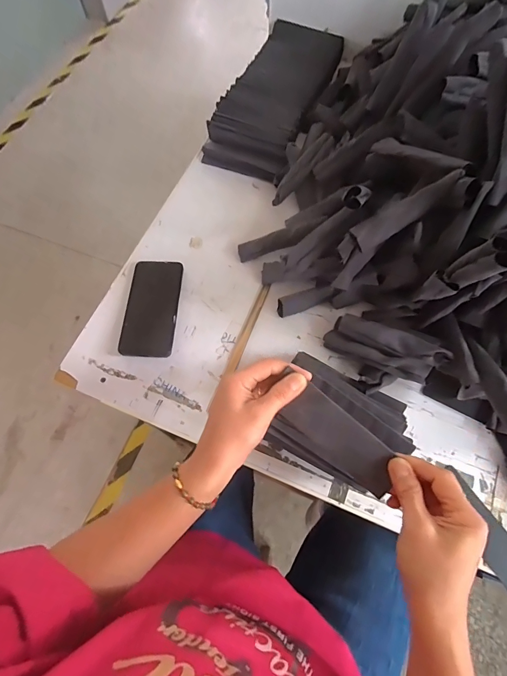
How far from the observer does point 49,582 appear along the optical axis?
0.922ft

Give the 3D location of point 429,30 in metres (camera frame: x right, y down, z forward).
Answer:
(0.259, -0.450, 0.538)

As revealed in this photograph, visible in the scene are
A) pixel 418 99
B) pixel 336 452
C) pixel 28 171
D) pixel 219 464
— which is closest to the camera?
pixel 219 464

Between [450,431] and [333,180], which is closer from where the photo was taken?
[450,431]

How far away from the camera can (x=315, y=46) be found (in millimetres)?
756

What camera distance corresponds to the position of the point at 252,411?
34.5 cm

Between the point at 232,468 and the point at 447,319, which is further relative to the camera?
the point at 447,319

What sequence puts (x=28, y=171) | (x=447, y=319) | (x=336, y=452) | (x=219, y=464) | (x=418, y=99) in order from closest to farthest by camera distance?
(x=219, y=464)
(x=336, y=452)
(x=447, y=319)
(x=418, y=99)
(x=28, y=171)

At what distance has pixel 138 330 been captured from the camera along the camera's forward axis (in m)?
0.56

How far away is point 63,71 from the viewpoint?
6.774 feet

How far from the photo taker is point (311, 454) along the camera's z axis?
0.46 metres

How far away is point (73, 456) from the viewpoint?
4.032ft

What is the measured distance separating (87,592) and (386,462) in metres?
0.28

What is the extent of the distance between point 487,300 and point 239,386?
1.091 feet

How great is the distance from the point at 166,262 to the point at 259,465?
1.160 ft

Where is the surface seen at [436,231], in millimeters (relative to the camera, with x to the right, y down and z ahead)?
(240, -140, 482)

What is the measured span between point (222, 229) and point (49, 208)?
1.65 meters

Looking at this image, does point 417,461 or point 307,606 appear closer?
point 417,461

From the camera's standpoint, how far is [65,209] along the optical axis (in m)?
1.90

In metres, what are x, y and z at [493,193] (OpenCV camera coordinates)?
(0.287, -0.173, 0.440)

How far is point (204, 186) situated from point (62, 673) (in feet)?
2.08

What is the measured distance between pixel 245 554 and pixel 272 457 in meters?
0.15

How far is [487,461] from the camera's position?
0.49 m
